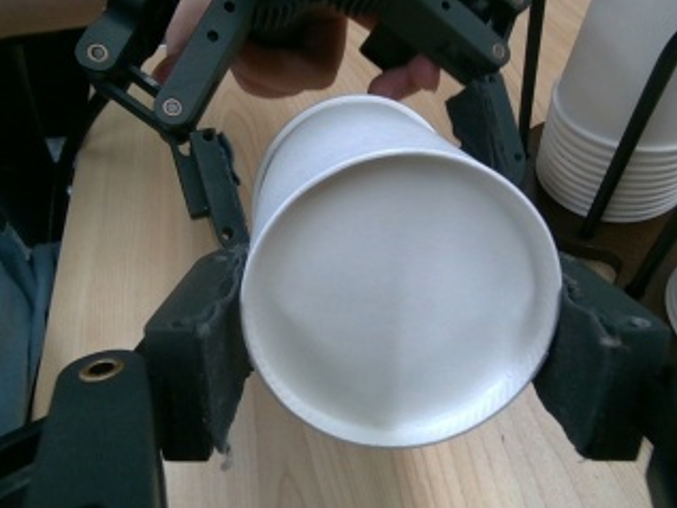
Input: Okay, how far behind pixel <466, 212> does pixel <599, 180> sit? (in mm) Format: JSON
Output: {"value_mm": 143}
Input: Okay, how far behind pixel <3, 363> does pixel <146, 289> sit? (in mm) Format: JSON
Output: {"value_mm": 47}
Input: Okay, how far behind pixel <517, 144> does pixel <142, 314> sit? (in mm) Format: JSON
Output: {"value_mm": 109}
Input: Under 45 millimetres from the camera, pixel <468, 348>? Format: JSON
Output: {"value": false}
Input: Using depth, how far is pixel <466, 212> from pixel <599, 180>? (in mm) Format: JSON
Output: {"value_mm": 179}
